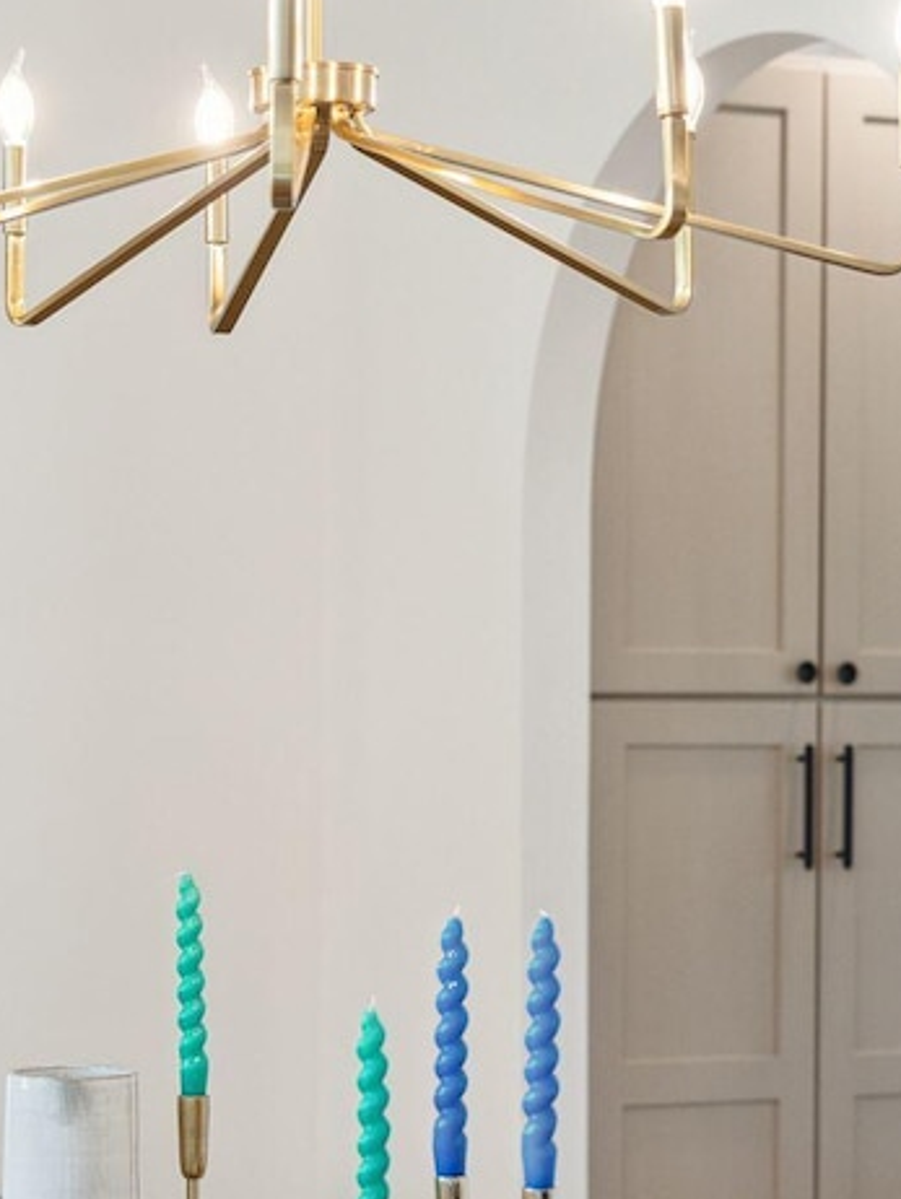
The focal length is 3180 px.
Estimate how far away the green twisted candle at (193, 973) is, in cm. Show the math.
Opposite edges: (187, 875), (195, 1098)
Actual size: about 19.5 cm
Apparent size = sqrt((195 - 187)^2 + (1098 - 875)^2) = 223 px
Depth = focal length * actual size / apparent size = 3180 * 19.5 / 223 = 278.1 cm
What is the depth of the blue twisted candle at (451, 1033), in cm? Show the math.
Opposite edges: (454, 915), (449, 1183)
Actual size: about 19.7 cm
Apparent size = sqrt((454 - 449)^2 + (1183 - 915)^2) = 268 px
Depth = focal length * actual size / apparent size = 3180 * 19.7 / 268 = 233.8 cm
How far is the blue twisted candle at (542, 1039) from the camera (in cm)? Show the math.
Opposite edges: (547, 915), (537, 1195)
Actual size: about 20.0 cm
Apparent size = sqrt((547 - 537)^2 + (1195 - 915)^2) = 280 px
Depth = focal length * actual size / apparent size = 3180 * 20.0 / 280 = 227.1 cm
